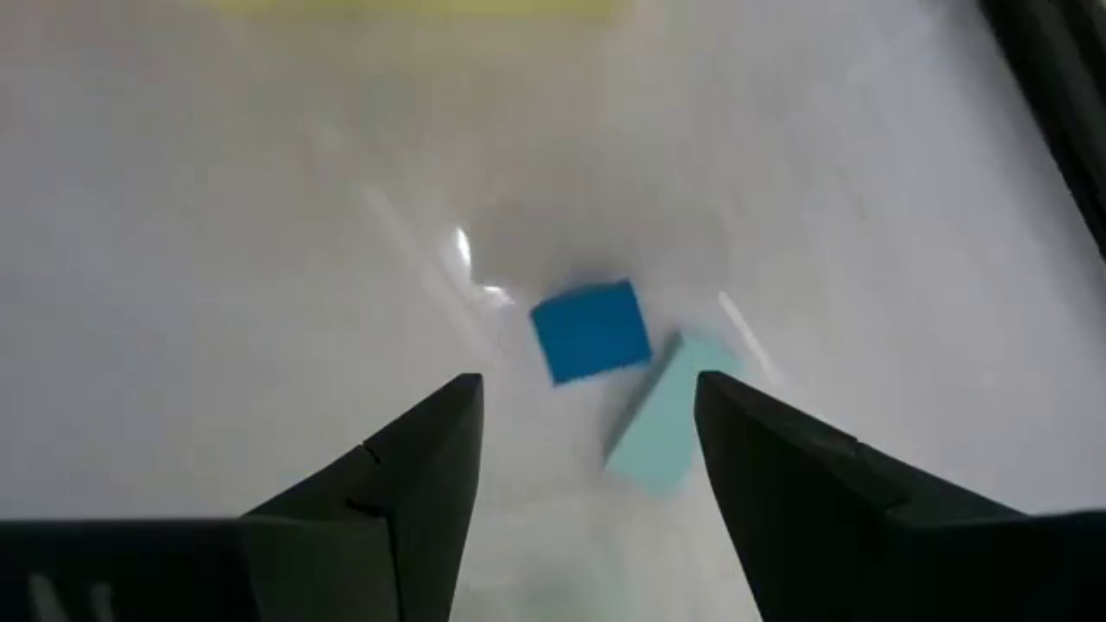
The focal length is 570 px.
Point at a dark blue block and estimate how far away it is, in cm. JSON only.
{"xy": [590, 332], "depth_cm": 20.7}
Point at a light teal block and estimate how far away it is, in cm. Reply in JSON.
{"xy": [667, 431], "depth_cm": 22.1}
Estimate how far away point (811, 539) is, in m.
0.072
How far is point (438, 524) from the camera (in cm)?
7.2
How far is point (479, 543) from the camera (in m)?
0.255
